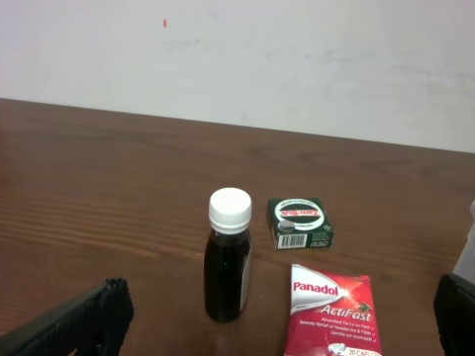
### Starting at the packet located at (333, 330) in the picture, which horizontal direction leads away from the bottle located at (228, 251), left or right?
Right

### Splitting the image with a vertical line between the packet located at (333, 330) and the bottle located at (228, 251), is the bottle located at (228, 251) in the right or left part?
Left

